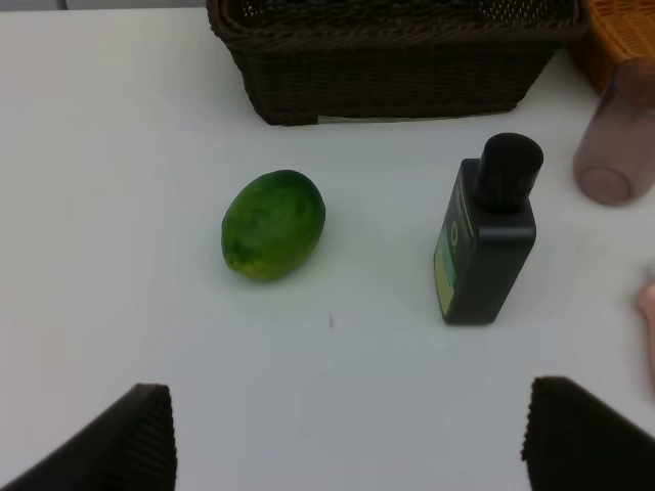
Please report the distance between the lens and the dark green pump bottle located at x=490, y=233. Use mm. ~344 millimeters
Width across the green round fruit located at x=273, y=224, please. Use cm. ~6.2 centimeters
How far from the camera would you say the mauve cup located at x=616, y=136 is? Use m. ~0.454 meters
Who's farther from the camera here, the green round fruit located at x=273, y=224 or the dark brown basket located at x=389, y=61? the dark brown basket
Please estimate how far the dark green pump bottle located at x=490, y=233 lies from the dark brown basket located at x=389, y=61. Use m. ~0.190 meters
